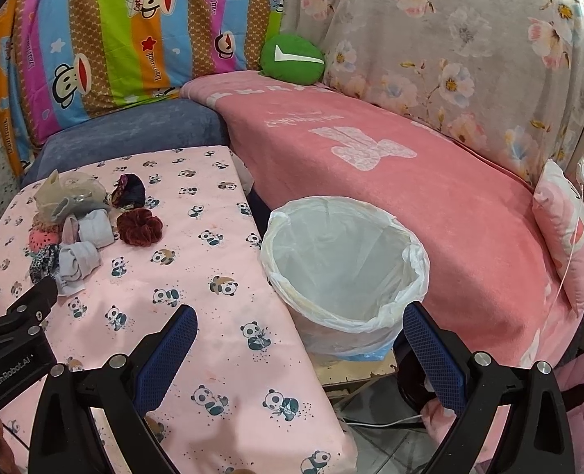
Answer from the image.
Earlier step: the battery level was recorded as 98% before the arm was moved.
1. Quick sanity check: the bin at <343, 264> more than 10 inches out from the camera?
yes
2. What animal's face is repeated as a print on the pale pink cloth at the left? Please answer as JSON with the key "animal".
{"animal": "panda"}
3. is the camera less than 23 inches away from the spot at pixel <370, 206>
yes
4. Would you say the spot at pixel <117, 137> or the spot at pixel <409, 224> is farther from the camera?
the spot at pixel <117, 137>
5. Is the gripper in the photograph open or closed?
The gripper is open.
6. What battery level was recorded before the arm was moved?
The recorded battery level was 98%.
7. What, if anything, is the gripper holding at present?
Nothing.
